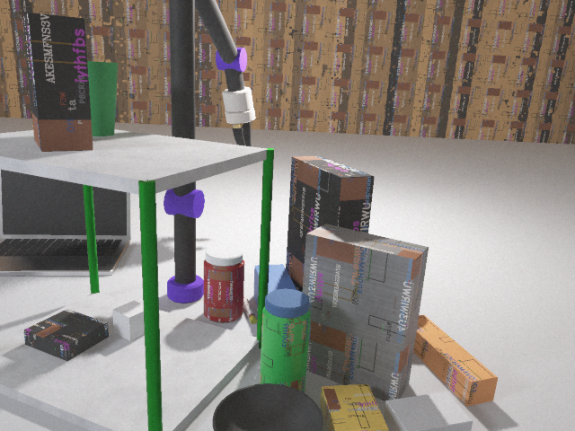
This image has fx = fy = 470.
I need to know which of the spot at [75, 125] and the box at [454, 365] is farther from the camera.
The box at [454, 365]
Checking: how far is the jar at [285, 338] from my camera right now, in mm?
612 mm
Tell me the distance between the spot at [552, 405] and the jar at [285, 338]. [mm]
401 mm
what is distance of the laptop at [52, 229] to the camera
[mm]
1170 mm
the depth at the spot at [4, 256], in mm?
1055 mm
